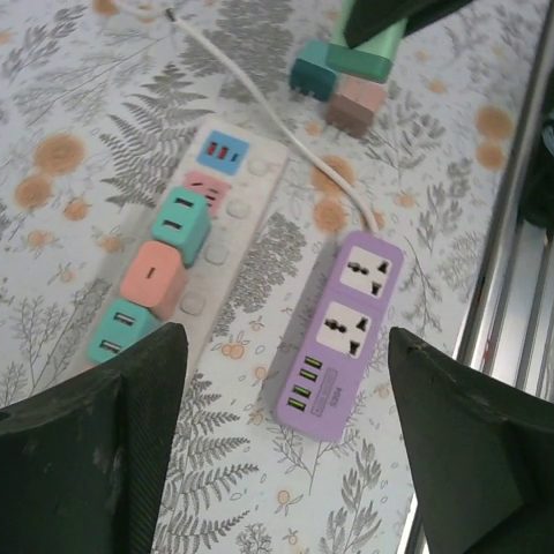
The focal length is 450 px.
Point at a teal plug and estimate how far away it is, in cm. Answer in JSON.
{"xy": [182, 225], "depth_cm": 29.5}
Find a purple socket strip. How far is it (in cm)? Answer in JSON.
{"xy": [323, 381], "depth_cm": 31.8}
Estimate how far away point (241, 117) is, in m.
0.419
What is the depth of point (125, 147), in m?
0.396
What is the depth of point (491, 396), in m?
0.086
